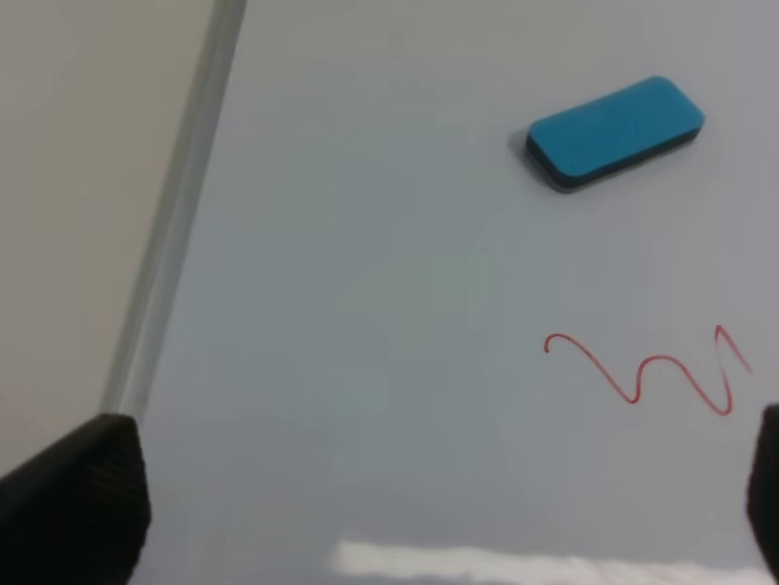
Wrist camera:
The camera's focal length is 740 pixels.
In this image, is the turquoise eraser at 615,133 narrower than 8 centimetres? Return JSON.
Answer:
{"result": true}
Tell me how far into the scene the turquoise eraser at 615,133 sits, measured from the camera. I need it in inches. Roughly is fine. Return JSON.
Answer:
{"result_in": 18}
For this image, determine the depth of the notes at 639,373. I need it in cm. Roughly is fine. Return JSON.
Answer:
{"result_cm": 39}
